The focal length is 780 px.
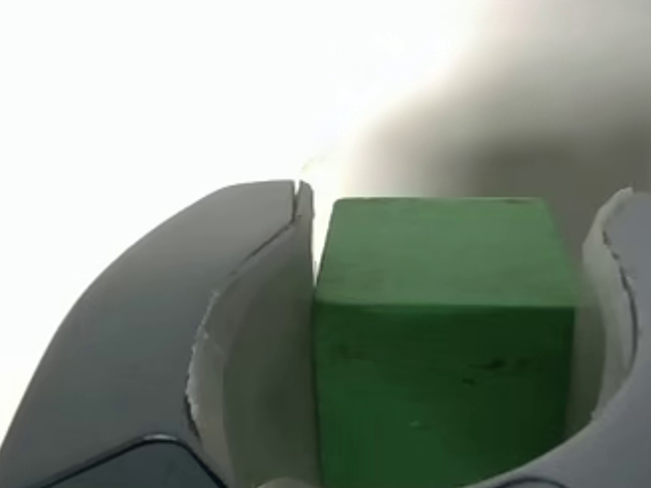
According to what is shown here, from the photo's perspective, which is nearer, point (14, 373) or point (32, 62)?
point (32, 62)

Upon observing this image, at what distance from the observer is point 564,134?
22.1 cm

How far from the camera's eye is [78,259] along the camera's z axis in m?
0.257

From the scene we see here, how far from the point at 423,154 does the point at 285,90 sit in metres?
0.044

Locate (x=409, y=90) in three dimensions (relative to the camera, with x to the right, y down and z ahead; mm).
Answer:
(23, -43, 221)

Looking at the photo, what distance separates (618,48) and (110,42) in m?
0.141

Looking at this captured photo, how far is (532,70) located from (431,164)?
0.038 meters

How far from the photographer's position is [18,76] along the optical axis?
0.762 feet

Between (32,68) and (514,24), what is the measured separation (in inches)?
5.50

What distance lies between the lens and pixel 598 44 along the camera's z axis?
210 mm

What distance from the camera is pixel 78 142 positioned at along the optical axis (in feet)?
0.784

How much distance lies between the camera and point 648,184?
224mm

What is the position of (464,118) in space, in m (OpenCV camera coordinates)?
(0.039, -0.036, 0.222)

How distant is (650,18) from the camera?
20.5cm

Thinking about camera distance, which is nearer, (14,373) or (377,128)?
(377,128)

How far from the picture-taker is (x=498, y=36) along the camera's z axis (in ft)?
0.695
